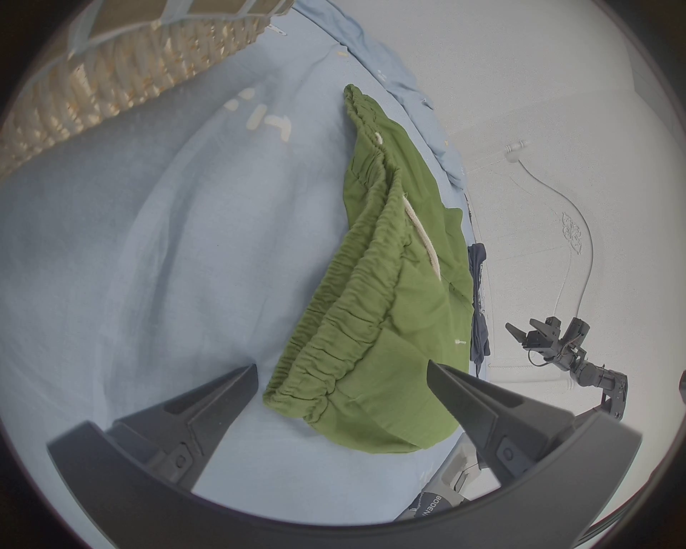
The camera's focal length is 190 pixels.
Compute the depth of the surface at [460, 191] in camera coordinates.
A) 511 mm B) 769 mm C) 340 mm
B) 769 mm
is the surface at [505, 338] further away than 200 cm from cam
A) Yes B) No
B) No
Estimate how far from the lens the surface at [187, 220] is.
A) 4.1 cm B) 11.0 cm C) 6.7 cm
C) 6.7 cm
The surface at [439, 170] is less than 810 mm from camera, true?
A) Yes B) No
A) Yes
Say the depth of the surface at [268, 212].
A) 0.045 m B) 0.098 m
B) 0.098 m
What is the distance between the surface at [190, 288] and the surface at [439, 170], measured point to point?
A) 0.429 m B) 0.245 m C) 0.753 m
C) 0.753 m
